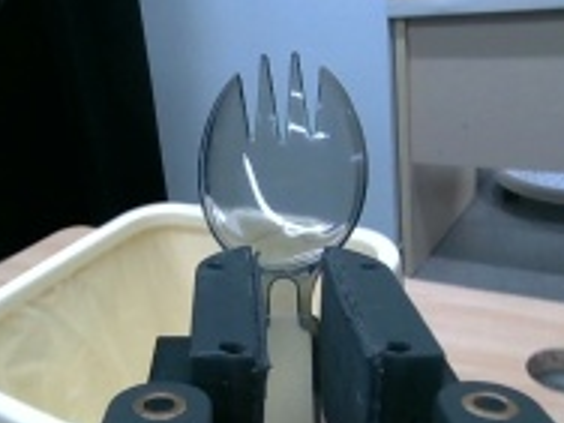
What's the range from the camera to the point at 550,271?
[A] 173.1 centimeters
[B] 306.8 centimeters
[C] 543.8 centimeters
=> A
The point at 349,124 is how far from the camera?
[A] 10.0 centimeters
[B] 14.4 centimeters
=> B
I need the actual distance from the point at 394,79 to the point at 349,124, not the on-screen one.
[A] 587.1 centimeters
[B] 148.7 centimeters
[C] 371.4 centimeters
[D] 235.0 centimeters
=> B
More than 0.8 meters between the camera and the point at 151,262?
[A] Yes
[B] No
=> B
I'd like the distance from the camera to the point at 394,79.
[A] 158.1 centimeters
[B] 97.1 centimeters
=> A
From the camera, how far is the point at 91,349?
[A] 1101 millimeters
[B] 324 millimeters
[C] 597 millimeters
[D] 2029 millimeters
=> B
